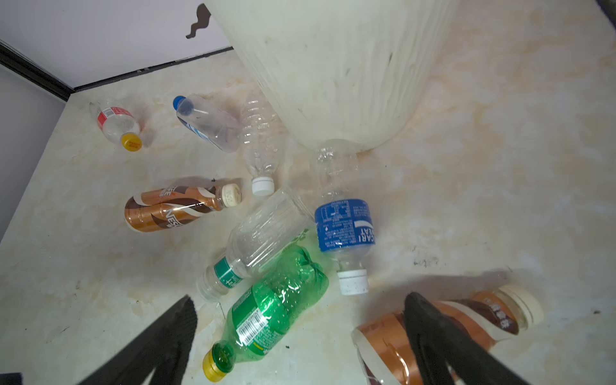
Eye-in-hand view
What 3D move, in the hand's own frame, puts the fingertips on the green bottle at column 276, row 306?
Left by 26 mm; down by 122 mm; forward by 88 mm.

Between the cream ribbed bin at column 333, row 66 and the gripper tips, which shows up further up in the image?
The cream ribbed bin at column 333, row 66.

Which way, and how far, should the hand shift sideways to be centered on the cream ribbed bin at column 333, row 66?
Right by 25 mm.

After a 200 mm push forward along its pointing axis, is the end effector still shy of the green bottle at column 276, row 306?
No.

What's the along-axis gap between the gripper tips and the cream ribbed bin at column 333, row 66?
131 mm.

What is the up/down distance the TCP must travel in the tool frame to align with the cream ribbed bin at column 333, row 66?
Up by 90 mm.

